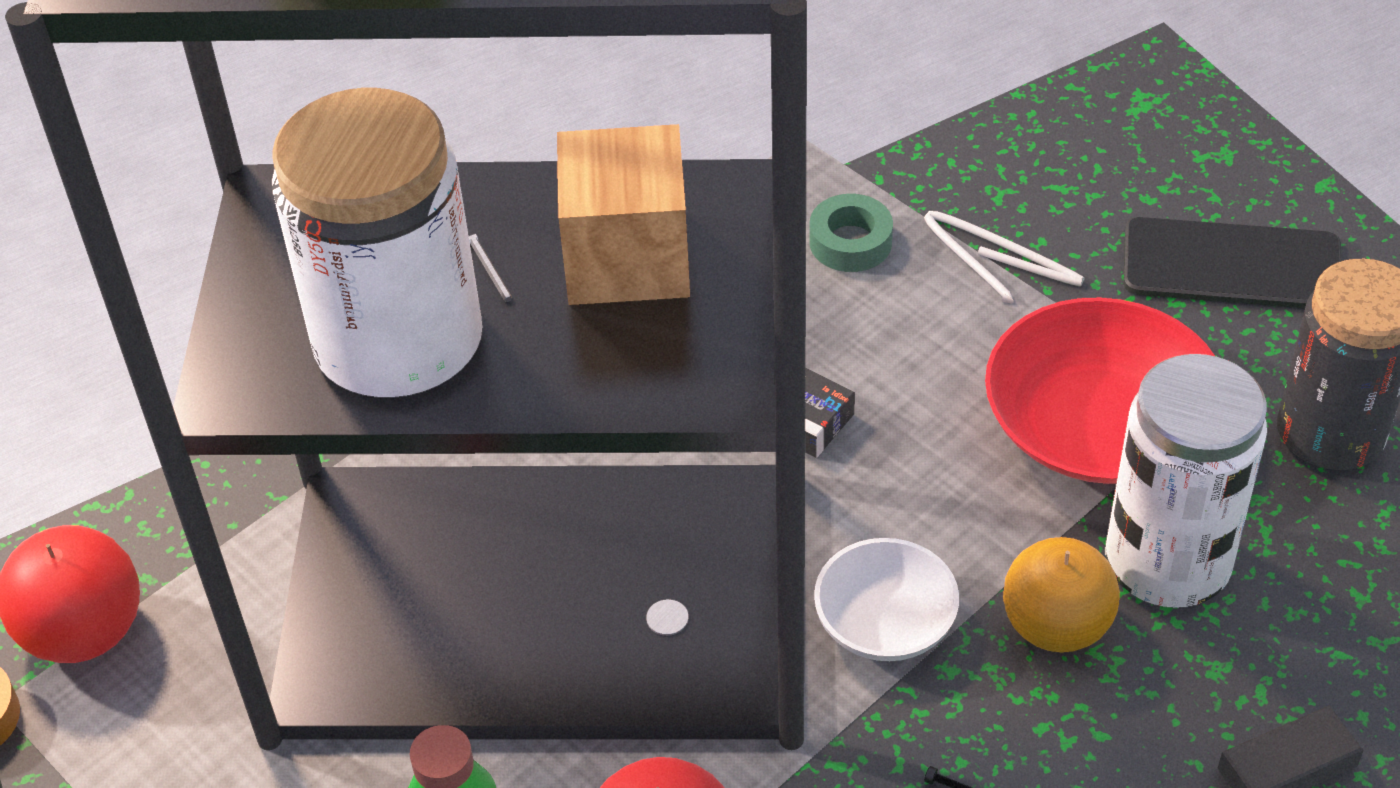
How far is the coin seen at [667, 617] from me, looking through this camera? 128 centimeters or so.
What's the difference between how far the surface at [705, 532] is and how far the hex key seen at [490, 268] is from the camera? My estimate is 21 centimeters.
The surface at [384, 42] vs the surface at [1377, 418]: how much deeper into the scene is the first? Roughly 163 centimeters.
